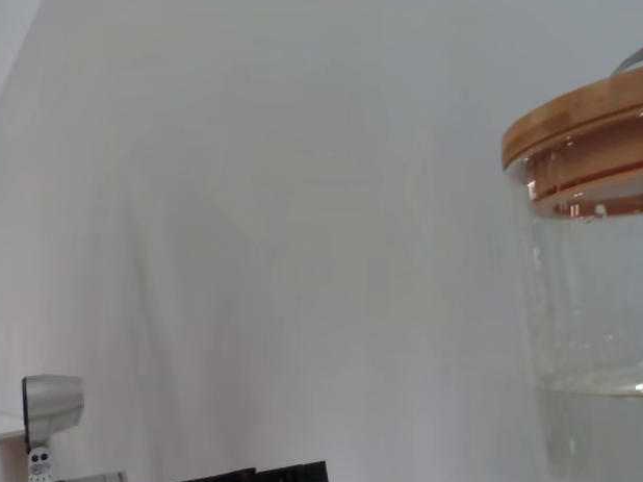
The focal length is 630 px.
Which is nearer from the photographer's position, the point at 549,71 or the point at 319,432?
the point at 549,71

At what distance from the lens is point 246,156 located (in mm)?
542

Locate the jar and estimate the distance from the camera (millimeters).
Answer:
[596,295], 287 millimeters

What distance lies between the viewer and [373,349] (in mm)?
435

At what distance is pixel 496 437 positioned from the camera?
0.37 m

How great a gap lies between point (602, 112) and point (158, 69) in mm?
519

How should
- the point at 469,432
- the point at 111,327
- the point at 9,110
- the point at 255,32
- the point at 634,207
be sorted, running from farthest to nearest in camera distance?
the point at 9,110
the point at 111,327
the point at 255,32
the point at 469,432
the point at 634,207

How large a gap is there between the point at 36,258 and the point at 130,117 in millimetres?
333

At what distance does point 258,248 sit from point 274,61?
15.2 centimetres

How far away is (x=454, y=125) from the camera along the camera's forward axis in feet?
1.26

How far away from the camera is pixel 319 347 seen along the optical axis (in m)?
0.47

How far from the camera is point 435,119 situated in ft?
1.29

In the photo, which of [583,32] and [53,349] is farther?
[53,349]

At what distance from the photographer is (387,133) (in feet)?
1.39

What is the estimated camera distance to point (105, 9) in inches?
29.08

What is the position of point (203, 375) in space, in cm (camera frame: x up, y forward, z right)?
(-12.6, 59.5, -11.1)

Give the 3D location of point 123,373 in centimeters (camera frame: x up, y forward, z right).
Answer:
(-14.9, 71.6, -22.3)

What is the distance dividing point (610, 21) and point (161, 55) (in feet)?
1.49
